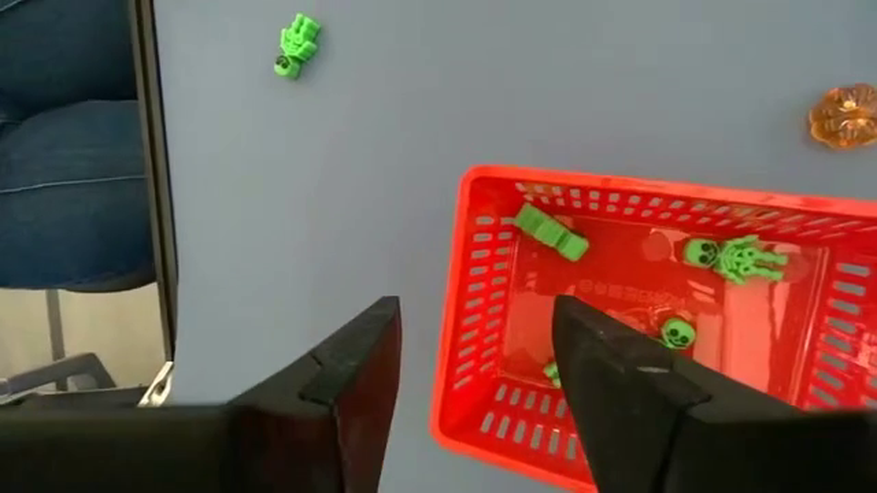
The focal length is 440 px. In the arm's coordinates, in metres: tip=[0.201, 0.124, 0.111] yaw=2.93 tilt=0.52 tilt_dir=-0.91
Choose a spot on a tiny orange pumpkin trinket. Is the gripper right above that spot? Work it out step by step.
Tiny orange pumpkin trinket: pixel (844, 111)
Where the gripper would land: (552, 278)
Offset right in the picture ≈ 0.105 m
Offset up in the picture ≈ 0.067 m
Picture right, in the arm's axes = (cos(yaw), sin(yaw)) = (cos(2.93), sin(2.93)) = (-0.978, 0.210)
Picture up, in the arm's axes = (-sin(yaw), cos(yaw)) = (-0.210, -0.978)
Move = offset right × picture right + offset up × picture up = 0.105 × (-0.978, 0.210) + 0.067 × (-0.210, -0.978) = (-0.117, -0.043) m
Target = tip + move = (0.201, 0.124) + (-0.117, -0.043) = (0.084, 0.081) m
Length of the move = √((-0.117)² + (-0.043)²) = 0.125 m
Lined up (within 0.02 m)? 0.125 ≥ 0.02, so no
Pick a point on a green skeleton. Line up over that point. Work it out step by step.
Green skeleton: pixel (735, 258)
Where the gripper would land: (552, 278)
Offset right in the picture ≈ 0.071 m
Offset up in the picture ≈ 0.011 m
Picture right, in the arm's axes = (cos(yaw), sin(yaw)) = (cos(2.93), sin(2.93)) = (-0.978, 0.210)
Picture up, in the arm's axes = (-sin(yaw), cos(yaw)) = (-0.210, -0.978)
Move = offset right × picture right + offset up × picture up = 0.071 × (-0.978, 0.210) + 0.011 × (-0.210, -0.978) = (-0.072, 0.004) m
Target = tip + move = (0.201, 0.124) + (-0.072, 0.004) = (0.129, 0.128) m
Length of the move = √((-0.072)² + 0.004²) = 0.072 m
Already lined up (within 0.02 m)? 0.072 ≥ 0.02, so no
